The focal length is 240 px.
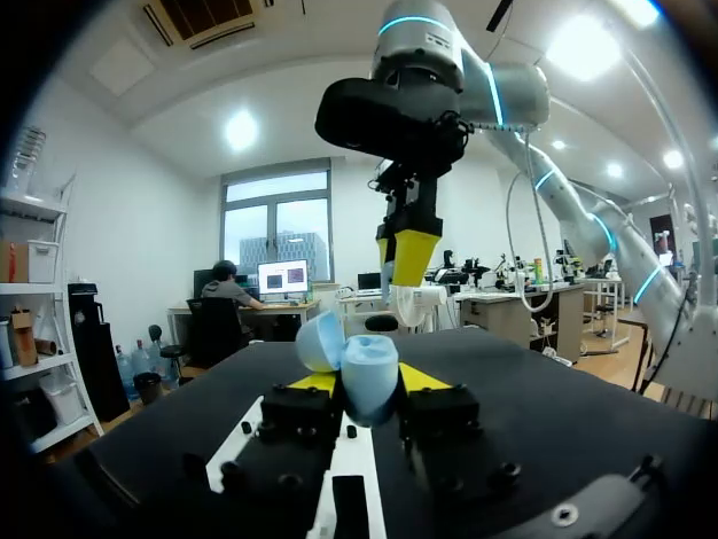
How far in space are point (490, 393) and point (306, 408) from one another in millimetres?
299

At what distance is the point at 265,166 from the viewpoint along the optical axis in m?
2.867

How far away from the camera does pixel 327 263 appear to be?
296.4 cm

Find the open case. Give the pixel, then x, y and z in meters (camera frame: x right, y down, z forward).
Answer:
(361, 372), at (0.001, 0.042, 0.093)

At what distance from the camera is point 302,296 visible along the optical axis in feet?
8.039

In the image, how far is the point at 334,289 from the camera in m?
2.741

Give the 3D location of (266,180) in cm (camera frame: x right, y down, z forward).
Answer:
(-128.5, -123.1, 301.7)

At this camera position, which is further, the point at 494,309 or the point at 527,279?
the point at 527,279

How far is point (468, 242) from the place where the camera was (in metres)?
2.707

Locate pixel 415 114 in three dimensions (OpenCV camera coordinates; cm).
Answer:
(4.0, -11.4, 14.6)

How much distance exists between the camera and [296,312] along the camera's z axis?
2.058m

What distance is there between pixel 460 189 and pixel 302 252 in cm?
215.1

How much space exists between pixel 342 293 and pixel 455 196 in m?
1.829

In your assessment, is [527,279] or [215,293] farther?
[215,293]

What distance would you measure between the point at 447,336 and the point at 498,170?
10.228 feet

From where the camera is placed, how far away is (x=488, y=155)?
272.5cm

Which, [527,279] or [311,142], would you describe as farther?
[311,142]

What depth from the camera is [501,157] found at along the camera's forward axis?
106.23 inches
